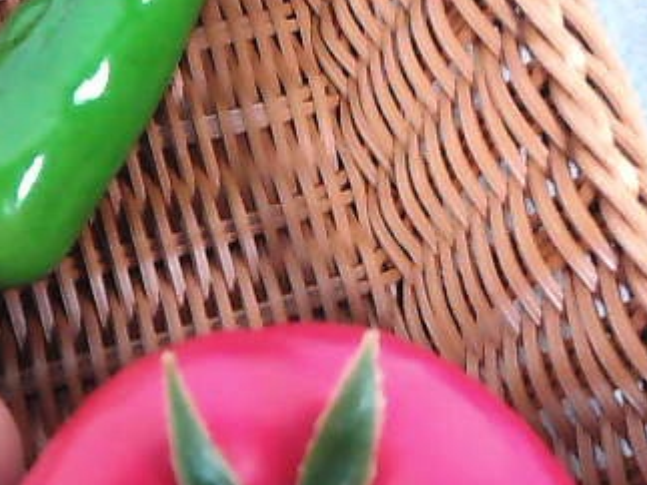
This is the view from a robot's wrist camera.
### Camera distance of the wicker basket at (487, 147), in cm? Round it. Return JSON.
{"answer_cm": 16}

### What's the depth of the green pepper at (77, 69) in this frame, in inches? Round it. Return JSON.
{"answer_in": 7}

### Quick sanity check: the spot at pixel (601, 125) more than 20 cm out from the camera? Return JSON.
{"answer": false}

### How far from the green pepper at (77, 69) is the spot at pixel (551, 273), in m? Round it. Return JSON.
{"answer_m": 0.09}

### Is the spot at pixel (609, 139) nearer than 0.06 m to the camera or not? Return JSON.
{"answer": false}

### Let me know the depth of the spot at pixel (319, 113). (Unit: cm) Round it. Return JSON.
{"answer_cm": 20}

